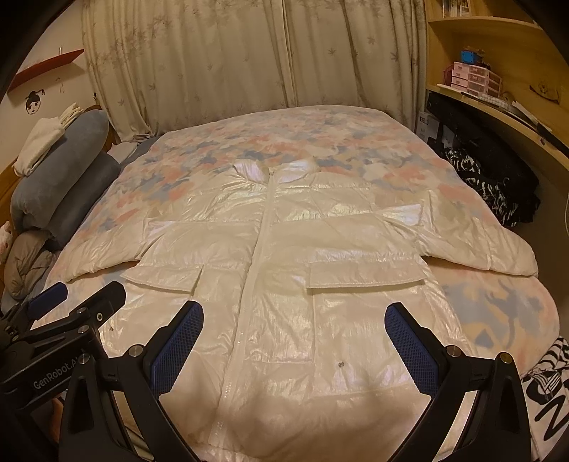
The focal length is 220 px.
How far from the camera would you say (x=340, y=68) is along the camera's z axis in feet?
3.927

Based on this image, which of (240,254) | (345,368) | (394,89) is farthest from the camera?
(394,89)

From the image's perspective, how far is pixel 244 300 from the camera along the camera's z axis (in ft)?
1.040

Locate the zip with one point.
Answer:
(262, 227)

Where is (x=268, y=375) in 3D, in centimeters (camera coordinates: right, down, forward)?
(-2.6, 16.9, 23.4)

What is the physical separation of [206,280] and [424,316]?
1.155ft

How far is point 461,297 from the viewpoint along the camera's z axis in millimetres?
288

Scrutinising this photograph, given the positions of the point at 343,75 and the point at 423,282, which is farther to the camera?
the point at 343,75

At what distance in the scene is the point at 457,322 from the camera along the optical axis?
0.789 ft

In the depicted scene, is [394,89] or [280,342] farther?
[394,89]

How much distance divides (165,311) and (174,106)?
1.839 meters

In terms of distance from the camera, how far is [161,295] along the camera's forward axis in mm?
321

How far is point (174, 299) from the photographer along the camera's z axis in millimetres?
317

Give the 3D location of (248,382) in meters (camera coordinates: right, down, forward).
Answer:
(-0.051, 0.178, 0.227)

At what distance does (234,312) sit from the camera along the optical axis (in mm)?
302

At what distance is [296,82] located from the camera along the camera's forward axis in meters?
1.306

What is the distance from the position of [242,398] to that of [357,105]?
1.812 metres

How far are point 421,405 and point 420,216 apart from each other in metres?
0.341
